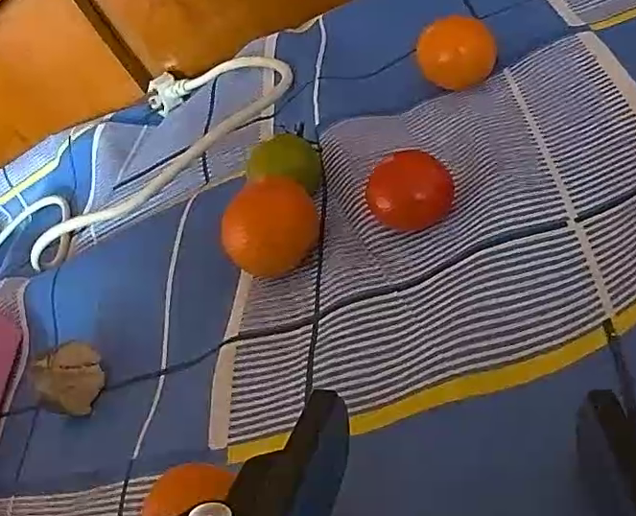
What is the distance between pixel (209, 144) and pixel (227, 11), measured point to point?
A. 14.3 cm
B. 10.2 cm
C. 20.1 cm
A
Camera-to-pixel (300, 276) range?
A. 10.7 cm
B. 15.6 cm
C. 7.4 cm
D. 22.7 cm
D
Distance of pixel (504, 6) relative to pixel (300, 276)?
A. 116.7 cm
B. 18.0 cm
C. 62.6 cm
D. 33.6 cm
B
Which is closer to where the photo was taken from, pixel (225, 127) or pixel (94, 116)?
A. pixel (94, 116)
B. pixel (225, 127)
B
